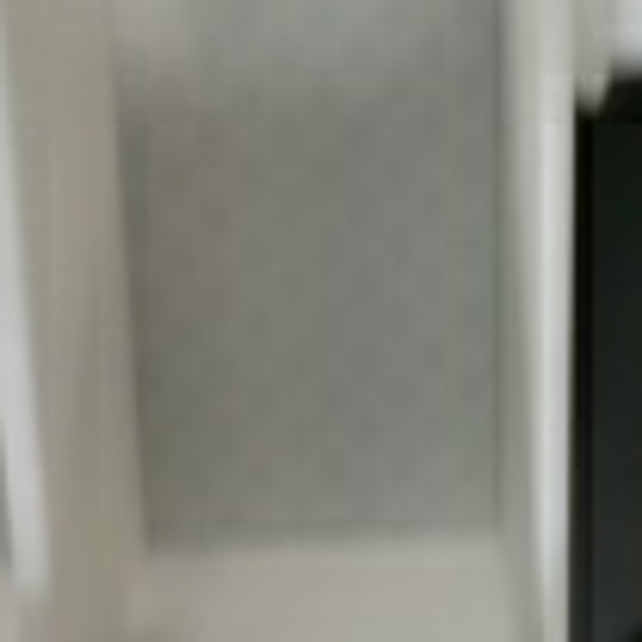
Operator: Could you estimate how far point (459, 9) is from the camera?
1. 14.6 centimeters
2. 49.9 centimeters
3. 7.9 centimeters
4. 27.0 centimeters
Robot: 1.
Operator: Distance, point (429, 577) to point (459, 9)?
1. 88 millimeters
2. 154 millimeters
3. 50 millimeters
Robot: 3.
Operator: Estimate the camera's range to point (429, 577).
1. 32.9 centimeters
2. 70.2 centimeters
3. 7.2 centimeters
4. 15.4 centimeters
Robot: 4.
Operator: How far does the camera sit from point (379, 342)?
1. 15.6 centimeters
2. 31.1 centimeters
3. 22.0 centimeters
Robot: 1.
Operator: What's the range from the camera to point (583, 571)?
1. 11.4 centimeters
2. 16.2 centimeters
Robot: 2.
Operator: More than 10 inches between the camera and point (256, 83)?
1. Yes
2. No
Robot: 2.
